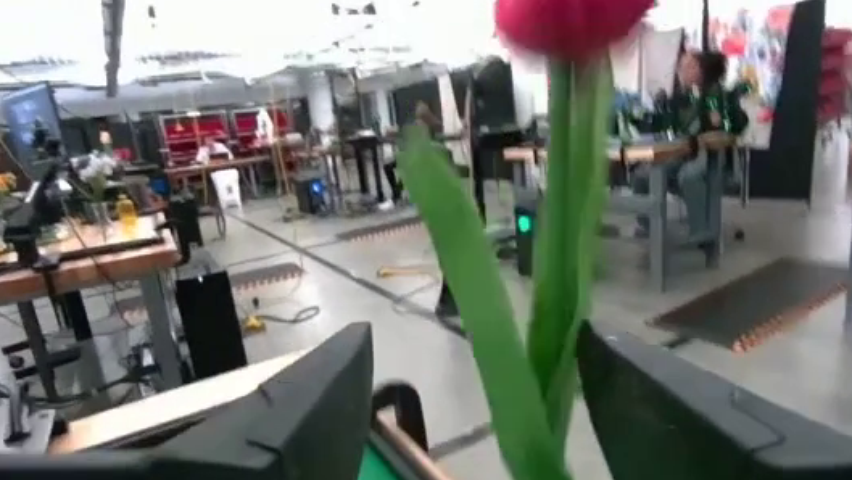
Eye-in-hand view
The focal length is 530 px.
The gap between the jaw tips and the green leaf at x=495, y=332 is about 1.0 centimeters.
